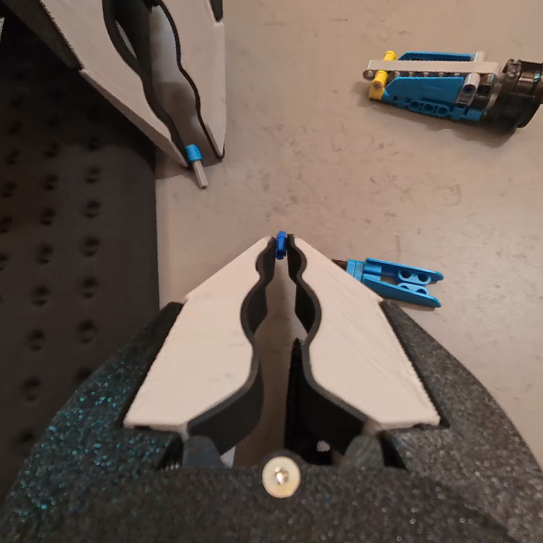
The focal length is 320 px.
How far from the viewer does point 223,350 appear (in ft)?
0.261

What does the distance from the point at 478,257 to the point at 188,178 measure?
0.167 meters

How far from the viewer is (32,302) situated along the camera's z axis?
0.159m

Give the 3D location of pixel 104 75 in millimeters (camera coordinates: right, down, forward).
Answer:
(-76, -90, 151)

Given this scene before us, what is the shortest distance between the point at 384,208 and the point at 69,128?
0.611 feet

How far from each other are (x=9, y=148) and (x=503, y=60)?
0.302 metres

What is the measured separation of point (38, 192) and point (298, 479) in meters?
0.197

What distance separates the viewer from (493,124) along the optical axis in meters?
0.180

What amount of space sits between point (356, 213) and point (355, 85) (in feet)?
0.298

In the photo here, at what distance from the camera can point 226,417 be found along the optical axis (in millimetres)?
68

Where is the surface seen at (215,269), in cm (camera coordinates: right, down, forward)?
(-3.0, -0.1, 17.5)

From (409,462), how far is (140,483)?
0.045 metres

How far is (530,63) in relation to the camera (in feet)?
0.519

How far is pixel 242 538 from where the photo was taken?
45mm

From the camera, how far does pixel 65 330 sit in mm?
153

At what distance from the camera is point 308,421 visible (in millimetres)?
76

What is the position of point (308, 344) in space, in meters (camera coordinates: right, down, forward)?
(0.010, 0.019, 0.080)

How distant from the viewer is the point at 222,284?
10.3 centimetres
